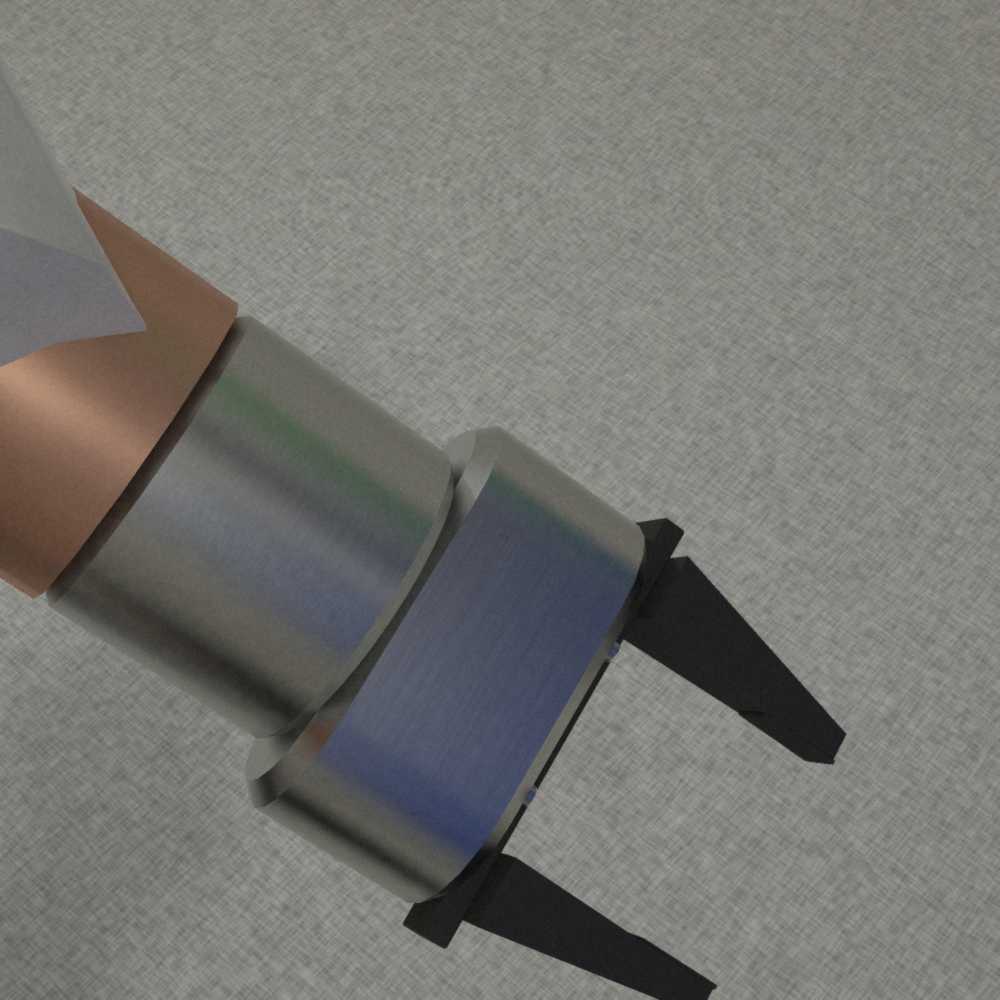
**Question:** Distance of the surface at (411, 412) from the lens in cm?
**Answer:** 135.8 cm

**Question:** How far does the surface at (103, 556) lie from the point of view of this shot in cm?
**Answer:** 30.8 cm

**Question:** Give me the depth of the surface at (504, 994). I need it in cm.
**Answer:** 110.5 cm

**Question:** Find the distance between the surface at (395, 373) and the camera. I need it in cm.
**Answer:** 138.0 cm

